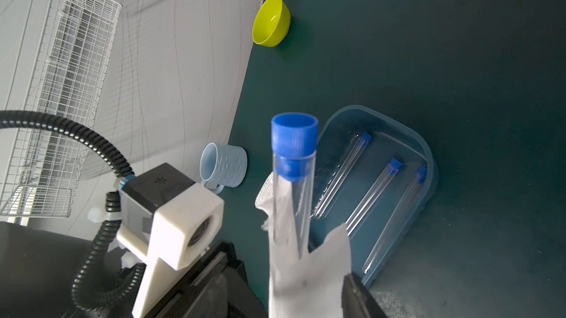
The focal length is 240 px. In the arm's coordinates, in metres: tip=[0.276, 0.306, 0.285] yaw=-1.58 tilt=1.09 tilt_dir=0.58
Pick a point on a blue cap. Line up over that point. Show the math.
Blue cap: at (294, 127)
Where the gripper would land: (456, 268)
Offset right in the image: about 0.030 m (as if seen from straight overhead; perspective puts the point's pixel left of the landing spot)
Offset up in the image: about 0.049 m
Image right, in the arm's axes = (cos(yaw), sin(yaw)) = (cos(-1.58), sin(-1.58)) = (-0.009, -1.000)
Image up, in the arm's axes = (-sin(yaw), cos(yaw)) = (1.000, -0.009)
Move = offset right * image right + offset up * image up = 0.030 * (-0.009, -1.000) + 0.049 * (1.000, -0.009) = (0.049, -0.030) m
New position = tip + move = (0.276, 0.306) + (0.049, -0.030) = (0.325, 0.276) m
Length of the move = sqrt(0.049^2 + (-0.030)^2) = 0.057 m
Lined up before moving (within 0.02 m)? 0.057 >= 0.02, so no
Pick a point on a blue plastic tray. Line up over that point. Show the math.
Blue plastic tray: at (396, 142)
Where the gripper would land: (456, 268)
Offset right in the image: about -0.037 m
Offset up in the image: about 0.154 m
Image right, in the arm's axes = (cos(yaw), sin(yaw)) = (cos(-1.58), sin(-1.58)) = (-0.009, -1.000)
Image up, in the arm's axes = (-sin(yaw), cos(yaw)) = (1.000, -0.009)
Move = offset right * image right + offset up * image up = -0.037 * (-0.009, -1.000) + 0.154 * (1.000, -0.009) = (0.154, 0.036) m
New position = tip + move = (0.276, 0.306) + (0.154, 0.036) = (0.430, 0.342) m
Length of the move = sqrt(0.154^2 + 0.036^2) = 0.158 m
Lined up before moving (within 0.02 m)? 0.158 >= 0.02, so no
